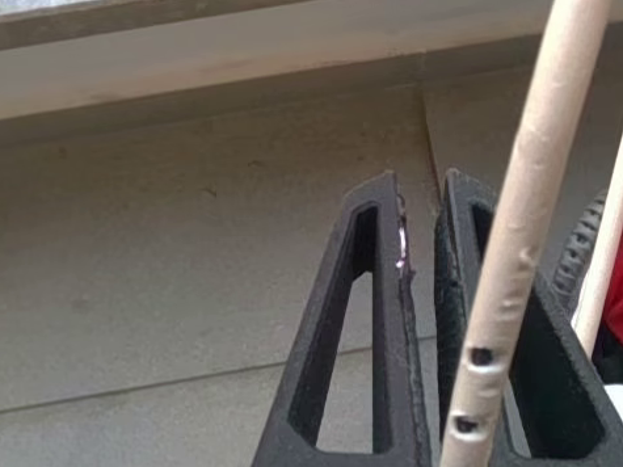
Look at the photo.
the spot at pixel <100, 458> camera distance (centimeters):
76.7
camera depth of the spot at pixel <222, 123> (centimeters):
80.7
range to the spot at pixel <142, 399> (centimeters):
77.4
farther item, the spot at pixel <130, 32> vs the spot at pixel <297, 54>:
spot at pixel <297, 54>
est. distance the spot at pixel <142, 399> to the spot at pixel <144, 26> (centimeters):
34.8
